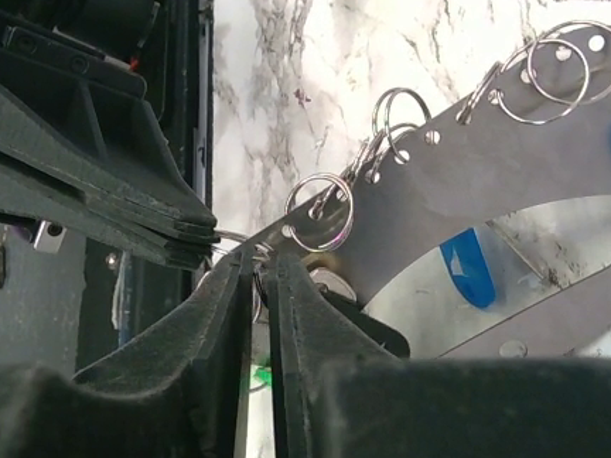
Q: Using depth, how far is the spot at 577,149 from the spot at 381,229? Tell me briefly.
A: Around 0.065 meters, point to point.
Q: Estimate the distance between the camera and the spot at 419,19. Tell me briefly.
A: Approximately 0.244 meters.
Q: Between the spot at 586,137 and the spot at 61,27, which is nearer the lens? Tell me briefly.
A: Closer: the spot at 586,137
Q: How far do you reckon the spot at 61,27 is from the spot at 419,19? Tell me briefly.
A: They're about 0.256 meters apart.
